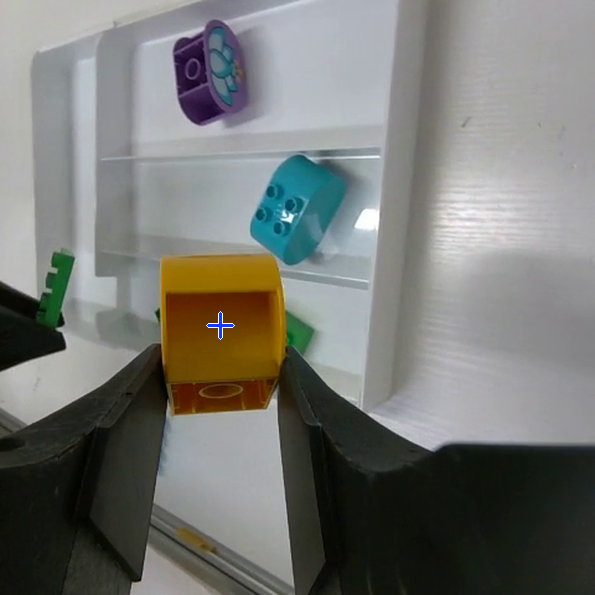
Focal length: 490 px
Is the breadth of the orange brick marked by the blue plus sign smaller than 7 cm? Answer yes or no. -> yes
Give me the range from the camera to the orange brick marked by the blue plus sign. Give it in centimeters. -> Its depth is about 13.2 cm.
